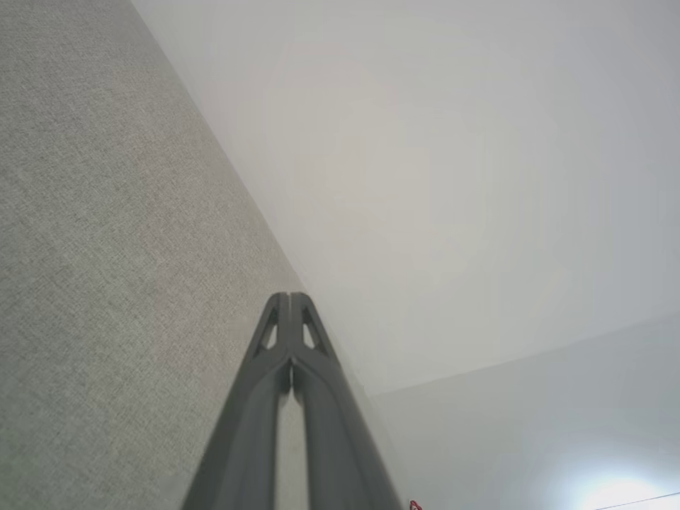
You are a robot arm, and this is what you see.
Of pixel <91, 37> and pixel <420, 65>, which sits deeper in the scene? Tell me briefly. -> The more distant is pixel <420, 65>.
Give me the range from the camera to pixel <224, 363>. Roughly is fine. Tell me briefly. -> About 10in.
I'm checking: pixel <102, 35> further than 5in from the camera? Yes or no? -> yes
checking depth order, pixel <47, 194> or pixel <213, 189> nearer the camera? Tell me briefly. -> Pixel <47, 194>, I think.
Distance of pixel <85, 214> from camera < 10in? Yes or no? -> yes
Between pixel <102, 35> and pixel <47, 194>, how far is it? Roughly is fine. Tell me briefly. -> I'd say 7in.
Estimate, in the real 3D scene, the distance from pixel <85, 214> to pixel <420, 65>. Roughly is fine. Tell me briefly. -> Estimated: 19in.
